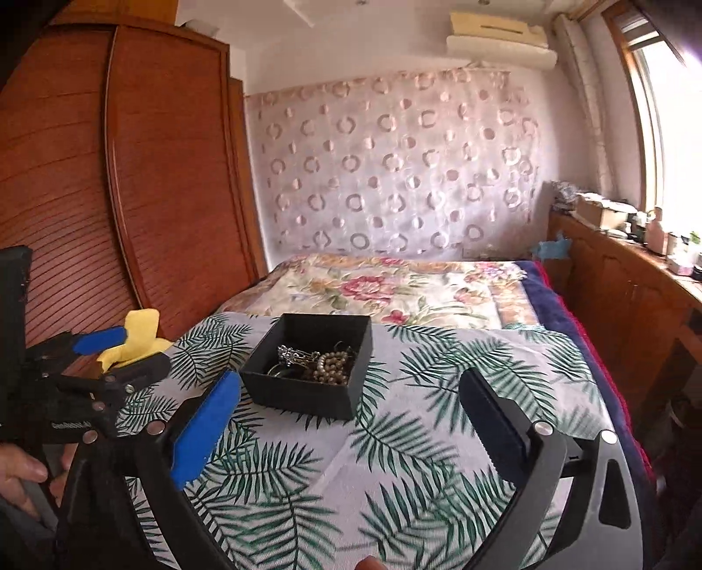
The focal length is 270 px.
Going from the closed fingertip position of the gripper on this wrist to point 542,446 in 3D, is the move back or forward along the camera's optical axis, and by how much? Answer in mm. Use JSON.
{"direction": "back", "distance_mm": 77}

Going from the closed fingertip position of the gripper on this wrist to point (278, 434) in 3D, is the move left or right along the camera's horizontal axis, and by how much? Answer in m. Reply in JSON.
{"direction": "left", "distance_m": 0.078}

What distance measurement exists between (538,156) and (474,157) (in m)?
0.552

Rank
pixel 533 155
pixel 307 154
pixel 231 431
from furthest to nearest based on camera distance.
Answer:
pixel 307 154, pixel 533 155, pixel 231 431

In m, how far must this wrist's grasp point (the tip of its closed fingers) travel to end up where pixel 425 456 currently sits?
0.160

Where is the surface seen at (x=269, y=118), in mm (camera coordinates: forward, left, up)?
(1892, 692, 1528)

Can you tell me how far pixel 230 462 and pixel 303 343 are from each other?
19.8 cm

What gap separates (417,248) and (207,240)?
1.571 meters

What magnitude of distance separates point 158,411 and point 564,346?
1.941ft

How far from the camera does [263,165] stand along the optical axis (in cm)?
210.1

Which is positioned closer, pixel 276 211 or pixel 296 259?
pixel 296 259

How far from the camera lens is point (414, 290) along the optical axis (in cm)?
116.7

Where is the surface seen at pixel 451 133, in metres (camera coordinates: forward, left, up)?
(1.634, -0.752, 1.199)

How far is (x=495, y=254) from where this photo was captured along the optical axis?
1.924 m

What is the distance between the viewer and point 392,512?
0.169 m

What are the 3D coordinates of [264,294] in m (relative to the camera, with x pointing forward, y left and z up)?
(1.150, 0.374, 0.004)

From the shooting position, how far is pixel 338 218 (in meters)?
2.175

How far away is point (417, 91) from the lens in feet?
5.078

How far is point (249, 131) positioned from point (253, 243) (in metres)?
1.301

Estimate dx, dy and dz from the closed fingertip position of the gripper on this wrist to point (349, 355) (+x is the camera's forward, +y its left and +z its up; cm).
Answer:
(22.9, 0.1, -4.4)

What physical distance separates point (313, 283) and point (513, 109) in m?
1.947

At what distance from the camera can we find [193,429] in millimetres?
68

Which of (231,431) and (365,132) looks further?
(365,132)

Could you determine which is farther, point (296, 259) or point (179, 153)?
point (296, 259)

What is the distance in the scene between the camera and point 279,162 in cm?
205.9

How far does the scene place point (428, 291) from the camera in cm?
114.3

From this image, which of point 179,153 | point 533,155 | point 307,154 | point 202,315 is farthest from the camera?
point 307,154
